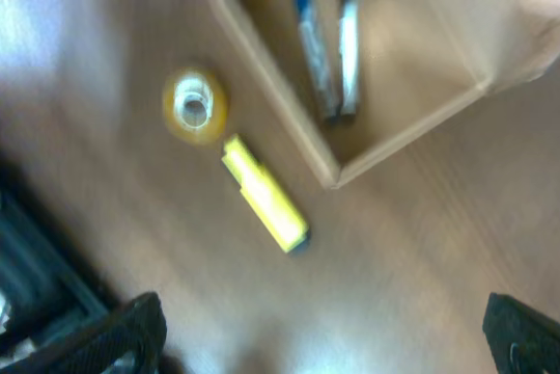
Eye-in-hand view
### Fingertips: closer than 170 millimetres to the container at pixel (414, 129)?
Nope.

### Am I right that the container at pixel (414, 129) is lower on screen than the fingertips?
Nope.

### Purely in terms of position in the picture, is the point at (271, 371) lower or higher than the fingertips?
Lower.

